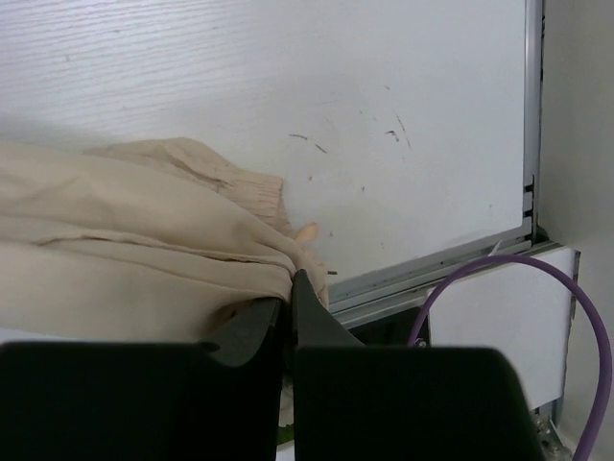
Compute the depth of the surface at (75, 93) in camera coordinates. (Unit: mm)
256 mm.
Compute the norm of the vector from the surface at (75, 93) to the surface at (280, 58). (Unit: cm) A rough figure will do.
About 15 cm.
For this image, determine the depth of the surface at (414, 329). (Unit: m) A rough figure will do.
Its depth is about 0.40 m.
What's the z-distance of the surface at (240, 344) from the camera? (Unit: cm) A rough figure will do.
I'd estimate 8 cm.
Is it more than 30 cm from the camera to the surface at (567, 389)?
Yes.
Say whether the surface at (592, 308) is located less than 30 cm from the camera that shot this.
No.
